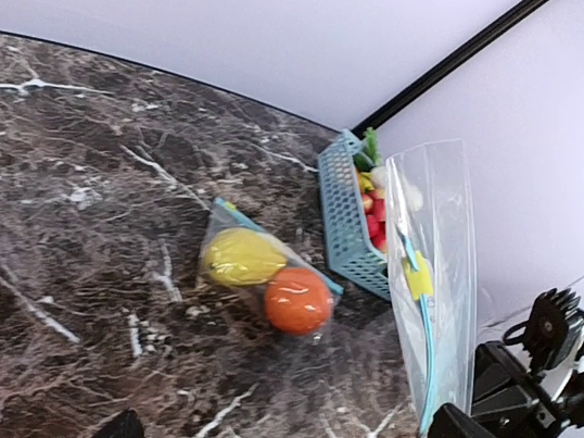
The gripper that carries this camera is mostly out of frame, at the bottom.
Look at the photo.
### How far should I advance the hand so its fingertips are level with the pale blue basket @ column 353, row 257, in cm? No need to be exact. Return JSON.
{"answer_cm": 40}

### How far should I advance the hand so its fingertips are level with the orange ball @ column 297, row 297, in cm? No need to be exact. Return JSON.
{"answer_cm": 26}

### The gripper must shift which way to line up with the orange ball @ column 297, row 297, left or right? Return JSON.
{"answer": "right"}

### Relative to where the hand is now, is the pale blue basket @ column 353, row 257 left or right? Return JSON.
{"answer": "right"}

